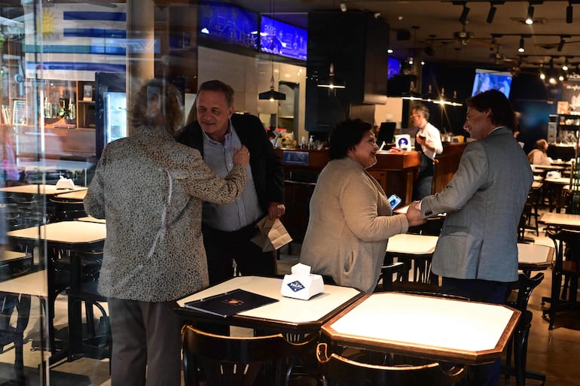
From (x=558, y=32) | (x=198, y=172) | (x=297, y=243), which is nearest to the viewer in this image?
(x=198, y=172)

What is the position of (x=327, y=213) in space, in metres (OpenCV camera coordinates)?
(0.20, 0.11, 3.67)

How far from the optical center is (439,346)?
93.4 inches

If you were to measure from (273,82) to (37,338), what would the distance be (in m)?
5.74

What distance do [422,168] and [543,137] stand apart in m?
12.3

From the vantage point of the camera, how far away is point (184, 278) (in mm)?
3162

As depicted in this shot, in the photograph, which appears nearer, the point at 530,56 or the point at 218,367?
the point at 218,367

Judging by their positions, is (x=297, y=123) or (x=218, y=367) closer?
(x=218, y=367)

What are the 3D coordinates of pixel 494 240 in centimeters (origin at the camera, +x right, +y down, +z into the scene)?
(110, 25, 361)

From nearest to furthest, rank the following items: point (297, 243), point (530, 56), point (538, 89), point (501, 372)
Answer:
point (501, 372)
point (297, 243)
point (530, 56)
point (538, 89)

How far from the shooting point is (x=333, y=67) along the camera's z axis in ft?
36.4

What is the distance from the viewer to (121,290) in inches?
122

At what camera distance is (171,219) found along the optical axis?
3.10 meters

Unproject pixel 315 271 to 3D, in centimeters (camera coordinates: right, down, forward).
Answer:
(14, 43, 371)

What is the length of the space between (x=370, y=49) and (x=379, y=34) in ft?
1.92

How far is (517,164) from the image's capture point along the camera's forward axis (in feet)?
11.9

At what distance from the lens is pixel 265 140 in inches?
165

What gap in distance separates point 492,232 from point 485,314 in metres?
0.90

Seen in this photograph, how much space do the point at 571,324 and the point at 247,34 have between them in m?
5.20

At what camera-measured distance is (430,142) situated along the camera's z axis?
1003cm

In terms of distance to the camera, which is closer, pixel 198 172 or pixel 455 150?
pixel 198 172

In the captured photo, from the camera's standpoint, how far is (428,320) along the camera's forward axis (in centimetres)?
270

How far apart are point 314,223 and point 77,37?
2153 millimetres
